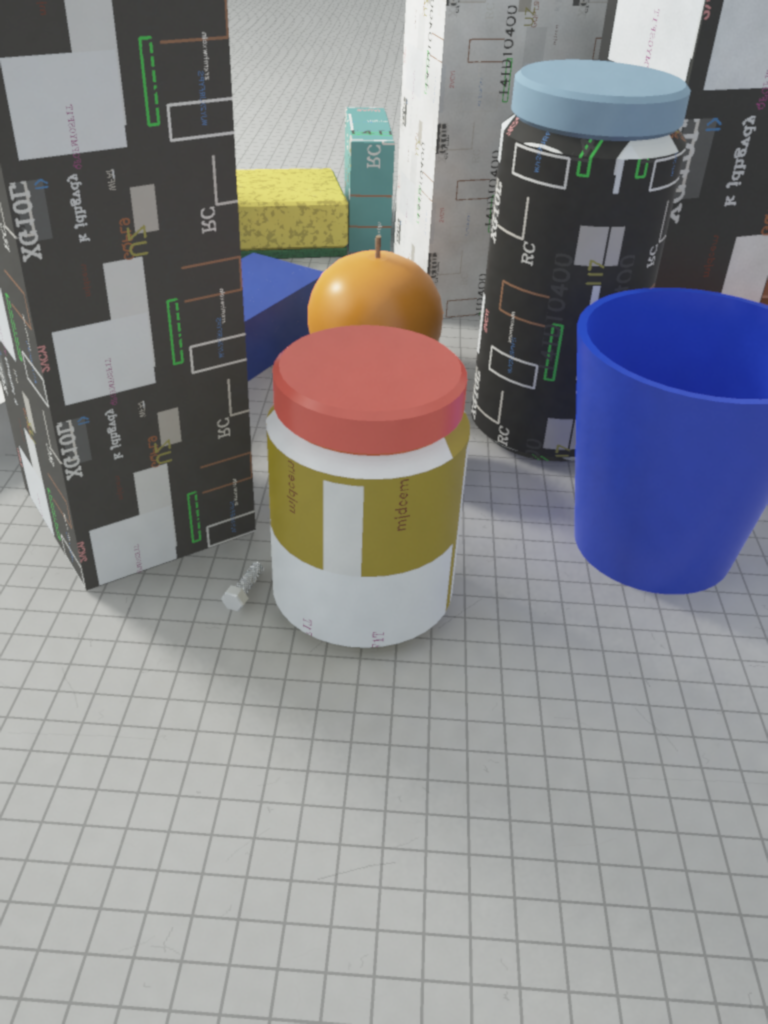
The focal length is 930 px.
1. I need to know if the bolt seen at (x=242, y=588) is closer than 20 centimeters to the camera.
No.
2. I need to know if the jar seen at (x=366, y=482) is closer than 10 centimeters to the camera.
No.
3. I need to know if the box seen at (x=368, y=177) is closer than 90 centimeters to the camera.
Yes.
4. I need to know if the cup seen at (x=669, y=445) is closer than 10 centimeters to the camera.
No.
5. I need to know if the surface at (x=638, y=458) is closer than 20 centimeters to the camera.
No.
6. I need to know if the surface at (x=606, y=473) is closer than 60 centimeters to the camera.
Yes.
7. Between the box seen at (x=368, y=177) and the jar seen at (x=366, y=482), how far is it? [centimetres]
37 centimeters.
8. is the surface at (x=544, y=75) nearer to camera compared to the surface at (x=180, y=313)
No.
